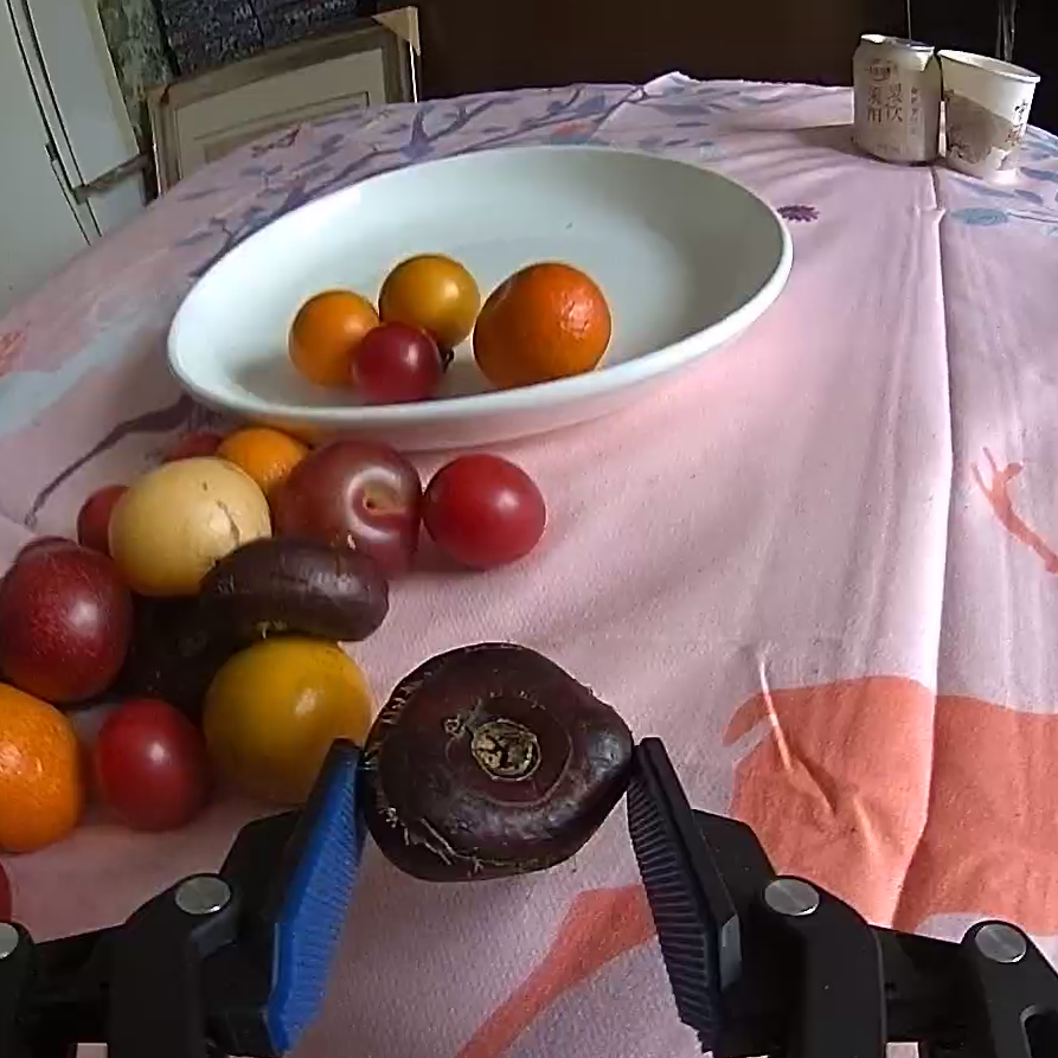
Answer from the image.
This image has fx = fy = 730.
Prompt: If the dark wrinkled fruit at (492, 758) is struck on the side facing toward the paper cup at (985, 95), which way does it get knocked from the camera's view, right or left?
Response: left

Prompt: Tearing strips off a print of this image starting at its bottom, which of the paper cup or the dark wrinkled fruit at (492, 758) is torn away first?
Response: the dark wrinkled fruit

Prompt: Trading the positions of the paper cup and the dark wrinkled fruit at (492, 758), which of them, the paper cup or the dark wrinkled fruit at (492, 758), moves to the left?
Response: the paper cup

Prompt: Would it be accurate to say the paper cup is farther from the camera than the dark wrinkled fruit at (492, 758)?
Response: yes

